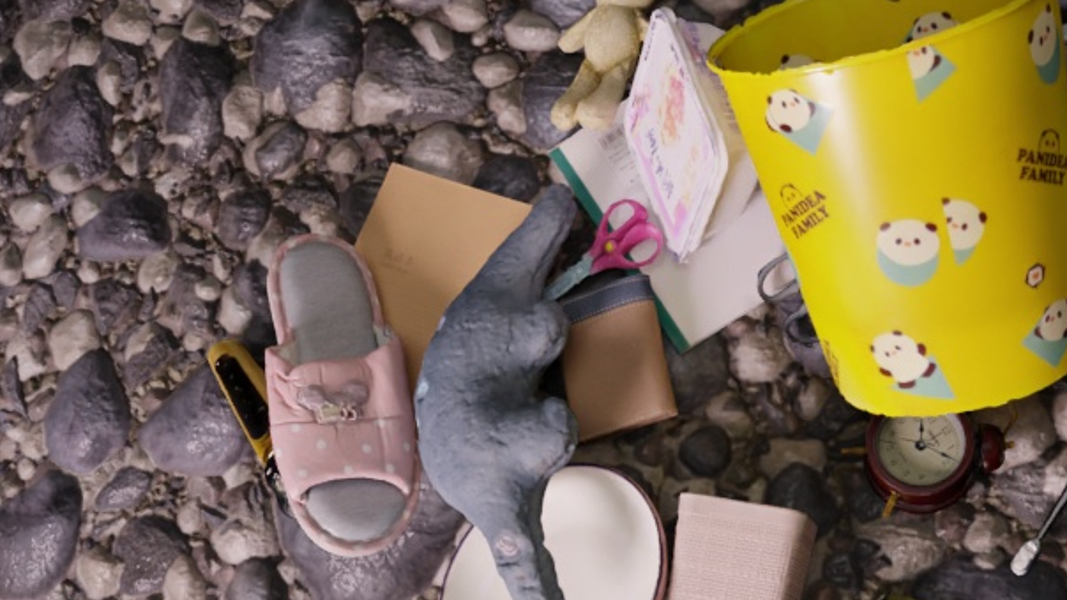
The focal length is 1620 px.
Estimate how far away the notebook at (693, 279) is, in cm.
127.0
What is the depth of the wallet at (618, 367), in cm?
123.1
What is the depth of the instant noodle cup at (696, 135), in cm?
119.6
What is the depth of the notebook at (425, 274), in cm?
130.0
